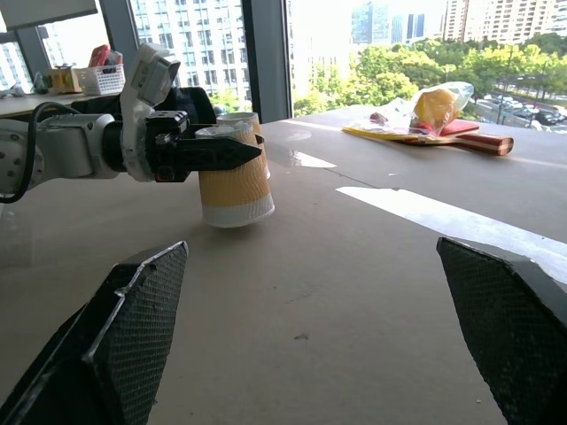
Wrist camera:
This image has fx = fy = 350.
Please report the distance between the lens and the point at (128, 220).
40 centimeters or so.
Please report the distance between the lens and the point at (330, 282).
27 centimeters or so.
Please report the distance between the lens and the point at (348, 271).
28 centimeters or so.
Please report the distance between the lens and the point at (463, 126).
57 centimeters or so.
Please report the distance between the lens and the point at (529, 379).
7 centimeters or so.
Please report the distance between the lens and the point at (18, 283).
30 centimeters or so.
